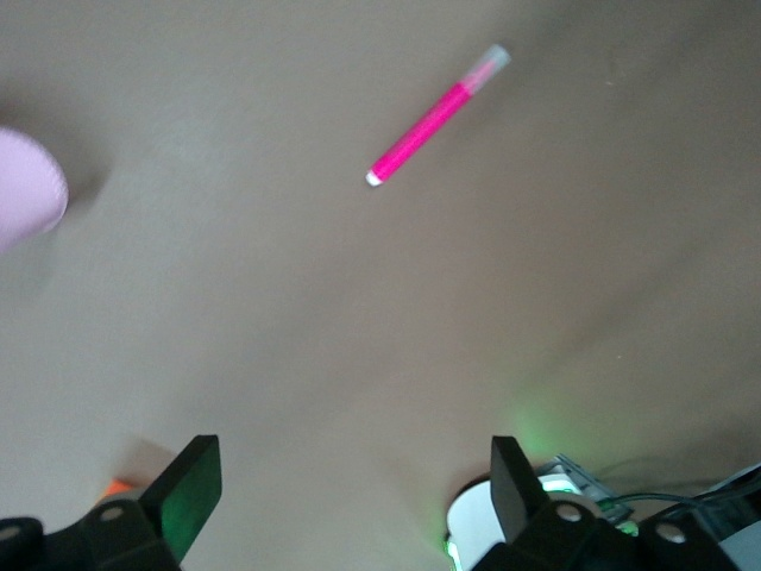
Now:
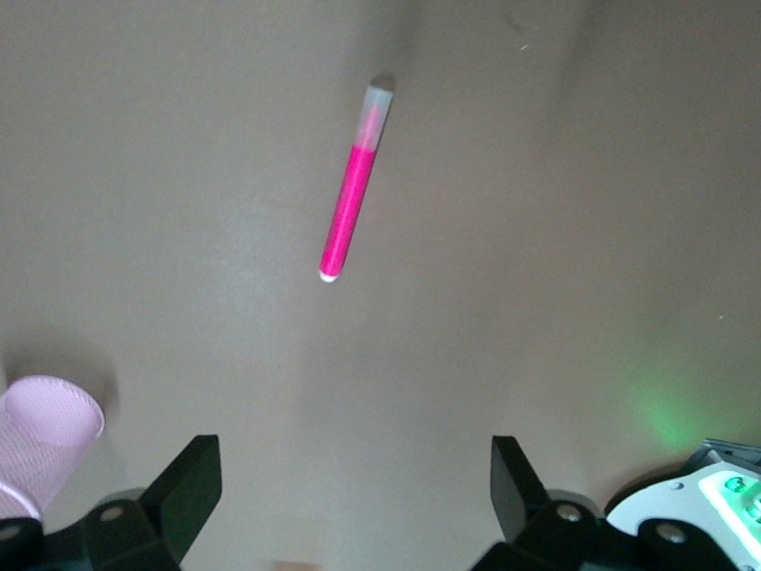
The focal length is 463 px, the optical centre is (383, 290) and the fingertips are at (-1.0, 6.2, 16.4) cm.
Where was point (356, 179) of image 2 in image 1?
[447, 109]
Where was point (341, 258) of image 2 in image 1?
[394, 169]
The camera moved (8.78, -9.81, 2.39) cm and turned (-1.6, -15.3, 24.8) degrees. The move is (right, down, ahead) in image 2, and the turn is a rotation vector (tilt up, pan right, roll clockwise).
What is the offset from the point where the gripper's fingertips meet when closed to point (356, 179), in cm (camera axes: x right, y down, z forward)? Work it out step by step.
Match in image 1: (447, 109)
Lens distortion: small
Corrected for the turn = (447, 109) rotated by (1.6, 15.3, -24.8) degrees = (485, 46)
Shift in y = 46 - 179 = -133 px
Pixels from centre = 46 - 290 = -244 px
Depth = (focal length * move down - pixels from centre * move ahead) / shift = (463 * (-9.81) - (-244) * 2.39) / (-133) = (-4542.03 - (-583.16)) / (-133) = -3958.87 / (-133) = 29.8 cm
Right of the camera = (x - centre x) * depth / focal length = (356 - 383) * 29.8 / 463 = -1.7 cm
Down from the camera = (y - centre y) * depth / focal length = (179 - 290) * 29.8 / 463 = -7.1 cm
From the fingertips = (right, down, depth) - fingertips = (-1.7, -7.1, 29.8) - (-1.0, 6.2, 16.4) = (-0.7, -13.3, 13.4) cm
Is that point where the fingertips would close? no
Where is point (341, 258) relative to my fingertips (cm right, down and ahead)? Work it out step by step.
Match in image 1: (394, 169)
Lens distortion: small
Corrected for the turn = (394, 169) rotated by (1.6, 15.3, -24.8) degrees = (460, 132)
Shift in y = 132 - 258 = -126 px
Pixels from centre = 132 - 290 = -158 px
Depth = (focal length * move down - pixels from centre * move ahead) / shift = (463 * (-9.81) - (-158) * 2.39) / (-126) = (-4542.03 - (-377.62)) / (-126) = -4164.41 / (-126) = 33.1 cm
Right of the camera = (x - centre x) * depth / focal length = (341 - 383) * 33.1 / 463 = -3.0 cm
Down from the camera = (y - centre y) * depth / focal length = (258 - 290) * 33.1 / 463 = -2.3 cm
From the fingertips = (right, down, depth) - fingertips = (-3.0, -2.3, 33.1) - (-1.0, 6.2, 16.4) = (-2.0, -8.5, 16.7) cm
Is that point where the fingertips would close? no
